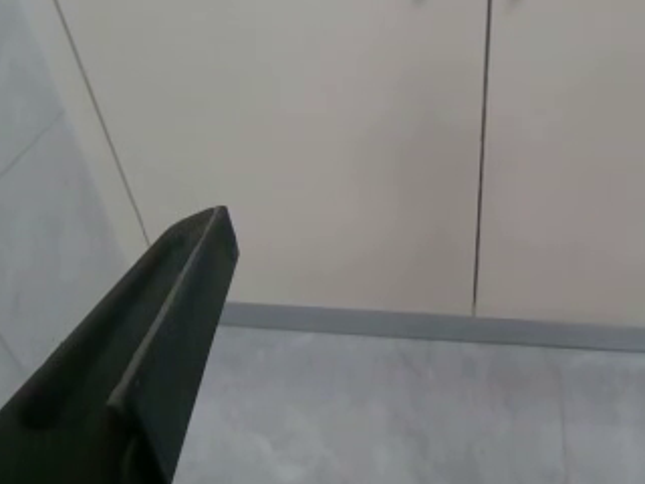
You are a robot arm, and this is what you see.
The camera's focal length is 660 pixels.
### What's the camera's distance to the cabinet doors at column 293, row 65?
Approximately 656 millimetres.

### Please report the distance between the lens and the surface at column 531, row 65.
Approximately 603 millimetres.

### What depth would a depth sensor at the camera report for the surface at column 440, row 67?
Approximately 625 millimetres.

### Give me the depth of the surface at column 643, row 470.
Approximately 765 millimetres.

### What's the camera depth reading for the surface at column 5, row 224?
Approximately 667 millimetres.

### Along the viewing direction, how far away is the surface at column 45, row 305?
Approximately 730 millimetres.

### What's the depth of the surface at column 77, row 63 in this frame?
Approximately 704 millimetres.

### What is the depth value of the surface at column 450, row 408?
Approximately 875 millimetres.

